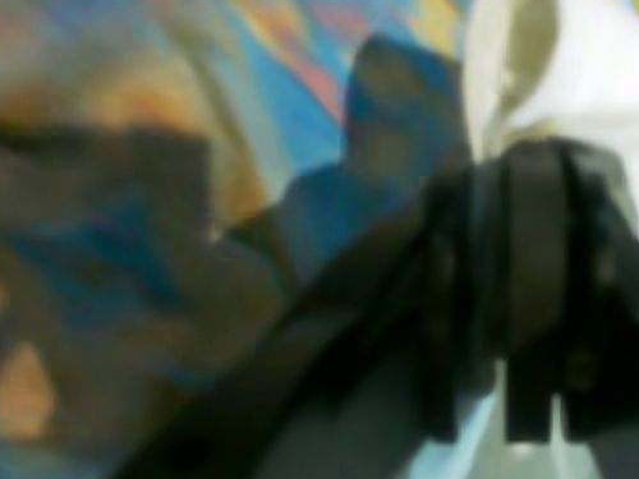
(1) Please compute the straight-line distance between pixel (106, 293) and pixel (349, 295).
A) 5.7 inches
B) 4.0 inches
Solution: B)
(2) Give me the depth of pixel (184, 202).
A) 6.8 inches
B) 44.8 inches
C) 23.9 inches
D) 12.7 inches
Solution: A)
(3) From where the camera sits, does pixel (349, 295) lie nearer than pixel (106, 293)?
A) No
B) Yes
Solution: B)
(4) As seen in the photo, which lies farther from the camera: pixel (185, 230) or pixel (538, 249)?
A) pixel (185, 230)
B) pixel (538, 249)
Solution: A)
